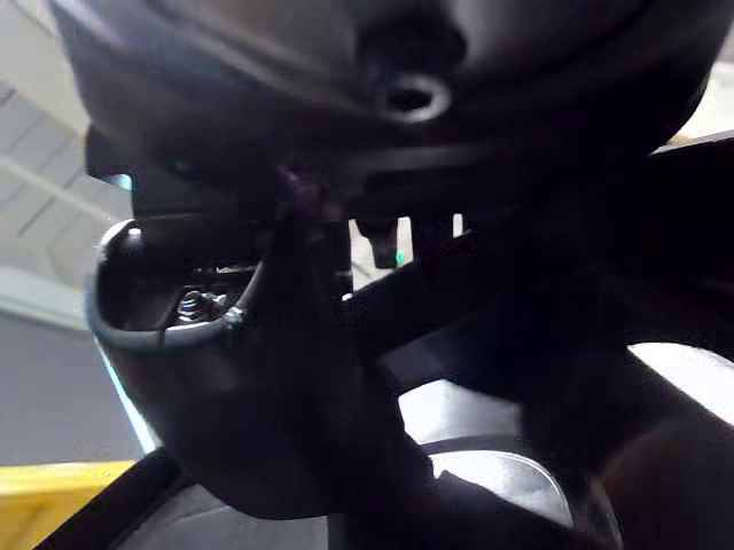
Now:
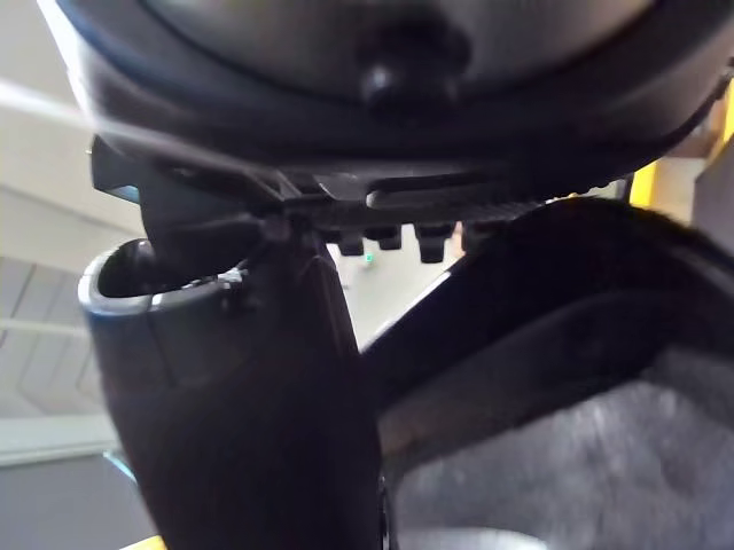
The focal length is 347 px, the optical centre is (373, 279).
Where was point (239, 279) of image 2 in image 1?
moved
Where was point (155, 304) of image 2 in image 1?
moved
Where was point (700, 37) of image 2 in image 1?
on the gripper
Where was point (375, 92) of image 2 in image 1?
moved
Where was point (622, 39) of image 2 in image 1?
on the gripper
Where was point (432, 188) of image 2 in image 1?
on the gripper
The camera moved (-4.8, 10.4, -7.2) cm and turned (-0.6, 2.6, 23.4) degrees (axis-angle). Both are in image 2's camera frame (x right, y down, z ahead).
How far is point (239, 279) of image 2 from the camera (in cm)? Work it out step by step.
Match in image 1: it moved, so can't triangulate
Depth: about 5.8 cm
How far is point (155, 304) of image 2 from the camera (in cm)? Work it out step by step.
Match in image 1: it moved, so can't triangulate
Depth: about 5.5 cm
